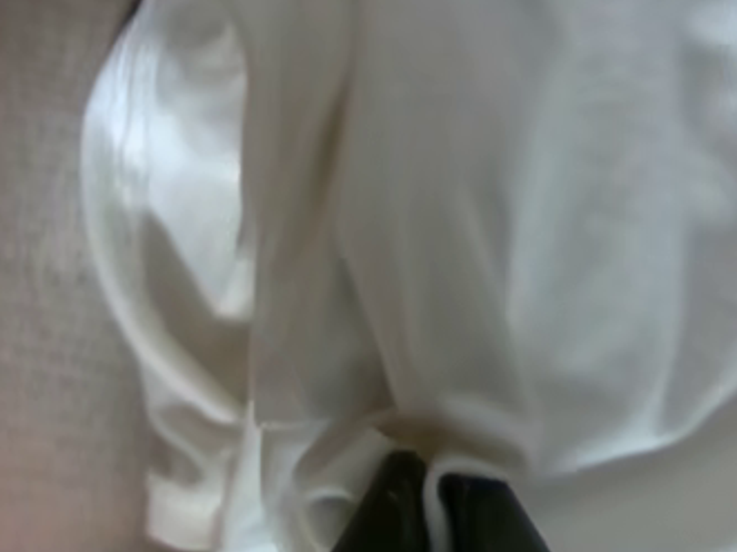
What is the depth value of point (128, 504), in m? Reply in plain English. The range from the camera to point (128, 504) is 0.214 metres.
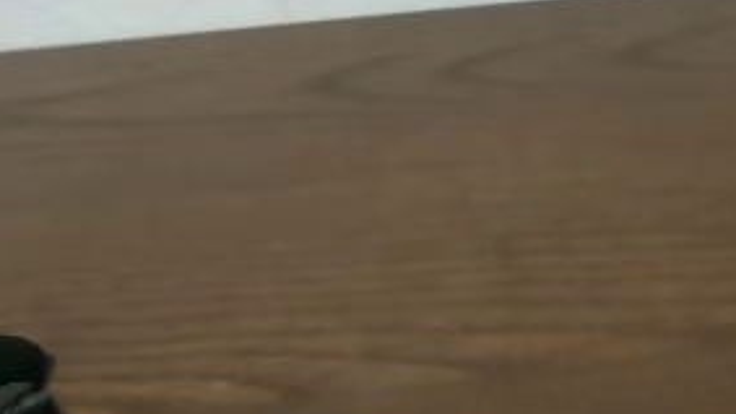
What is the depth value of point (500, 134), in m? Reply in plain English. The range from the camera to point (500, 134) is 0.462 metres.
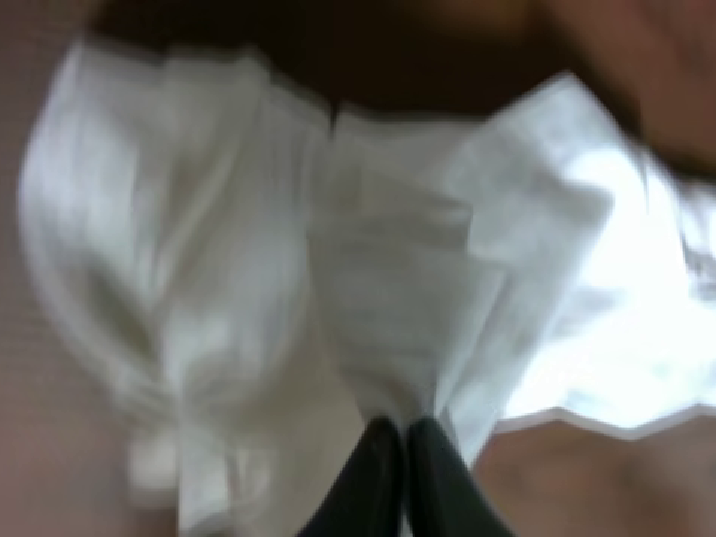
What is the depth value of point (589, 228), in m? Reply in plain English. The range from the camera to point (589, 228) is 0.179 metres.
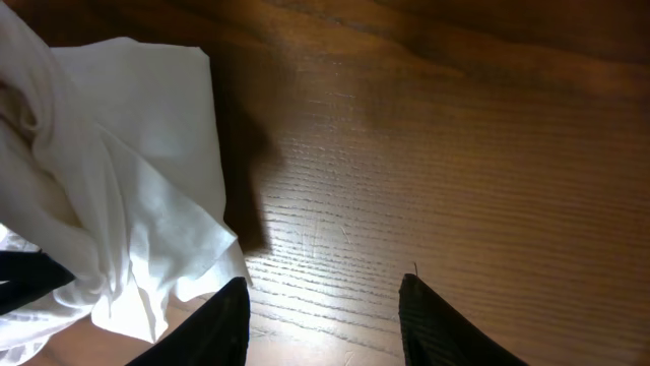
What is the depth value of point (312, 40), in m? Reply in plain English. The range from the camera to point (312, 40) is 0.175 metres.
